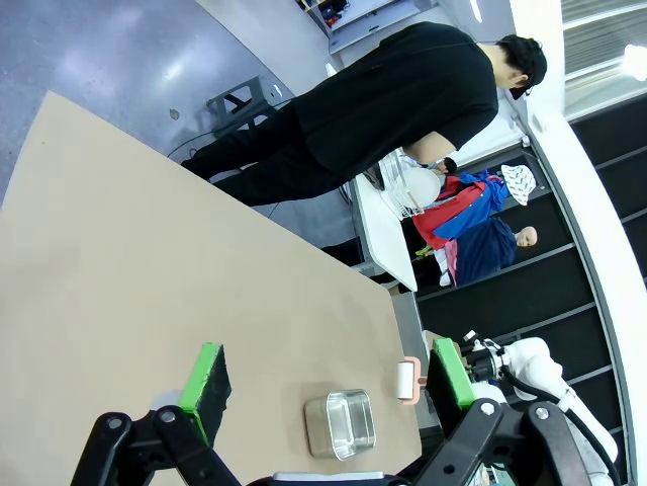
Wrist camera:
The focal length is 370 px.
The surface at (209, 120) sits 223.7 cm from the camera.
The surface at (435, 73) is farther from the camera than the surface at (169, 192) by 38.1 cm.
Between the surface at (198, 299) and the surface at (53, 205), the object deeper in the scene is the surface at (198, 299).
In camera coordinates, the surface at (477, 196) has a depth of 206.1 cm.
The camera is separated from the surface at (595, 347) by 328.0 cm.
